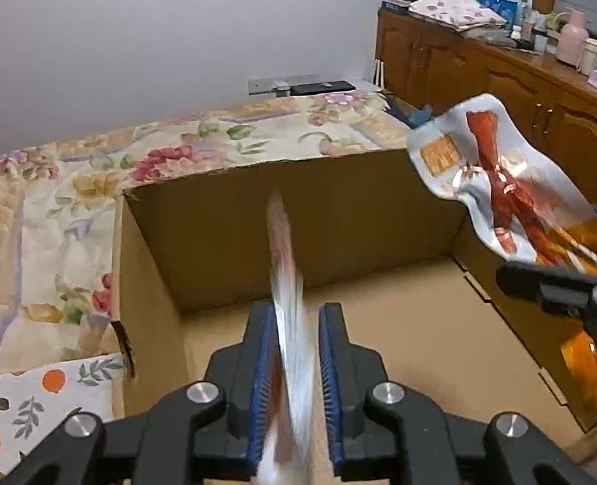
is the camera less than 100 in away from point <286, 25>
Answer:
yes
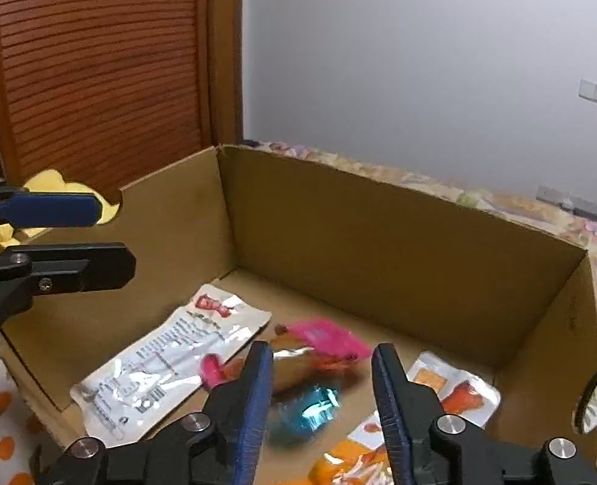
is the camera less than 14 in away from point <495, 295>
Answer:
yes
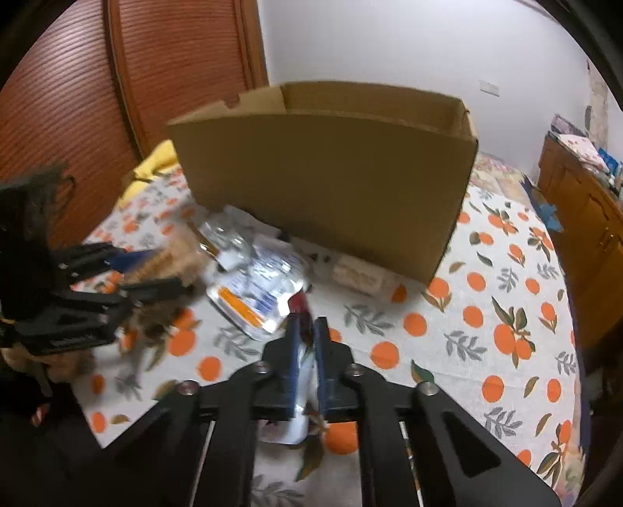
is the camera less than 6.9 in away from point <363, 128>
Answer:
yes
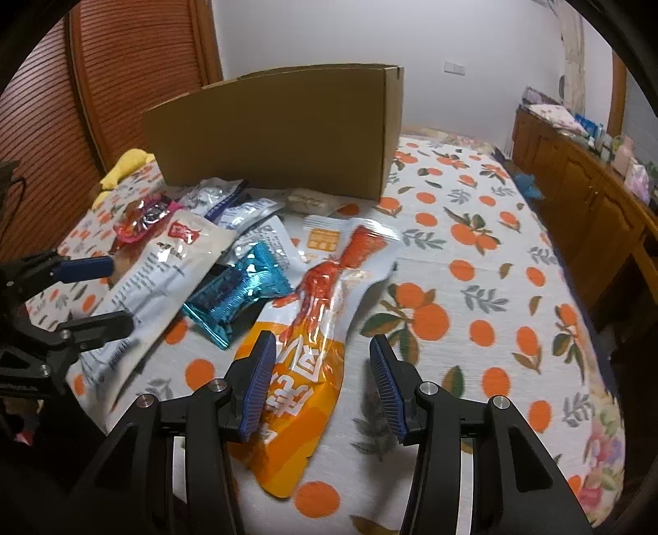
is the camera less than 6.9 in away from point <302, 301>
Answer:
yes
